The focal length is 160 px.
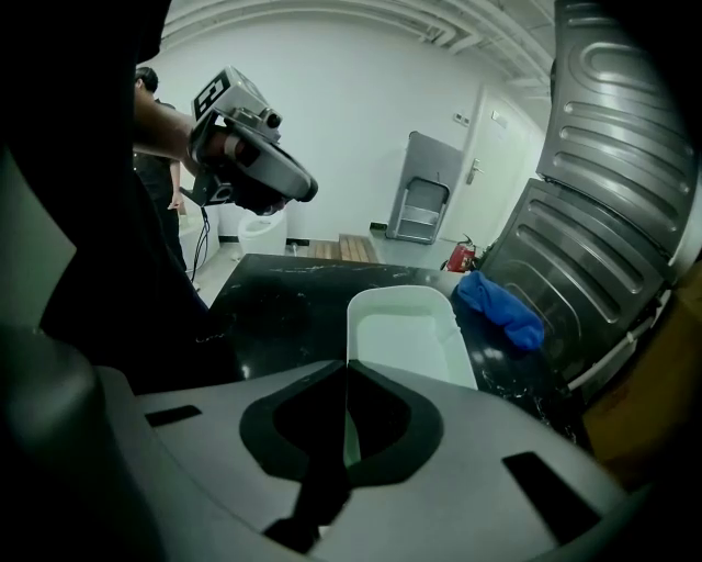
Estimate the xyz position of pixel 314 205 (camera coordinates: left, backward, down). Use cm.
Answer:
(39.6, -171.0, -79.9)

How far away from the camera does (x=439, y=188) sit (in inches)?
60.77

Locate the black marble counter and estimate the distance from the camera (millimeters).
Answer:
(281, 307), 172 millimeters

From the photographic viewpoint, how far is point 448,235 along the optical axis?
2.183 metres

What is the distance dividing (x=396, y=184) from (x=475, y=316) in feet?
6.079

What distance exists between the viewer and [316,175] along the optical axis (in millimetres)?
1517

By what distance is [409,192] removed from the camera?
1.550 metres

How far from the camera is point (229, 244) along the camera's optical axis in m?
1.752

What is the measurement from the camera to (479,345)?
6.83 inches

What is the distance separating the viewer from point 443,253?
1.917 metres

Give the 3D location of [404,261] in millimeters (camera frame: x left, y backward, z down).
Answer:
(-536, -1610, -170)

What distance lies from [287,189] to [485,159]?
2.663m

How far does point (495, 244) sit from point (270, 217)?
5.540ft

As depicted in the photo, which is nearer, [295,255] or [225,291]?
[225,291]

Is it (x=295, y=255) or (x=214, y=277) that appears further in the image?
(x=295, y=255)

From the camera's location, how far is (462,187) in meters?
1.739

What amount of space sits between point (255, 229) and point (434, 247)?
6.734ft
